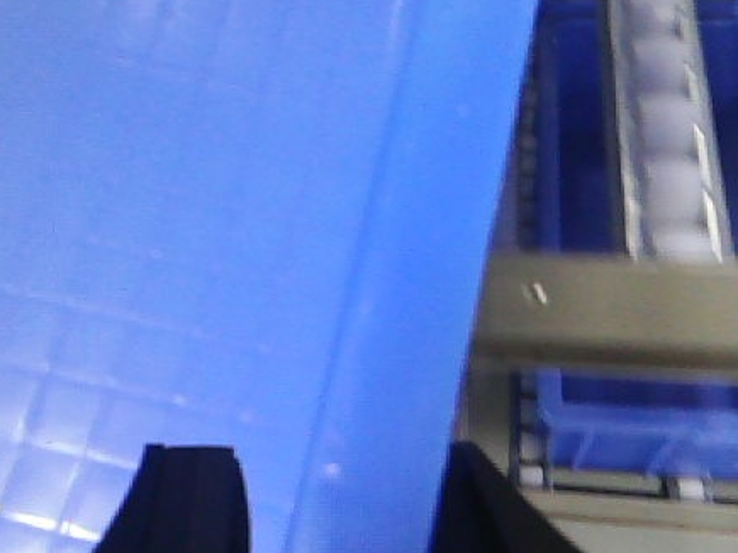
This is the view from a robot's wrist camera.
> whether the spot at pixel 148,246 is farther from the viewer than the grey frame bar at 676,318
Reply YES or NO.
NO
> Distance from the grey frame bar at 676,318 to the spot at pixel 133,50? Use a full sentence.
The segment joining the spot at pixel 133,50 and the grey frame bar at 676,318 has a length of 9.1 in.
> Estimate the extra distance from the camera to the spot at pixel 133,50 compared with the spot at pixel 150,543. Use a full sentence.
Measured from the camera, the spot at pixel 133,50 sits behind the spot at pixel 150,543 by 7.8 in.
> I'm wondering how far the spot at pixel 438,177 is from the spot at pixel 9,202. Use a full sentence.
The distance of the spot at pixel 9,202 from the spot at pixel 438,177 is about 6.8 in.
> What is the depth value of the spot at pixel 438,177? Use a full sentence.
The spot at pixel 438,177 has a depth from the camera of 5.9 in.
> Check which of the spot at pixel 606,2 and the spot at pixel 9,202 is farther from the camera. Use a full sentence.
As for the spot at pixel 606,2 and the spot at pixel 9,202, the farther away is the spot at pixel 606,2.
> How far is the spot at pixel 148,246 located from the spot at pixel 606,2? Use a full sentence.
Between the spot at pixel 148,246 and the spot at pixel 606,2, the distance is 11.4 in.
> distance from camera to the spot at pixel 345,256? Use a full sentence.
From the viewpoint of this photo, the spot at pixel 345,256 is 10.3 in away.
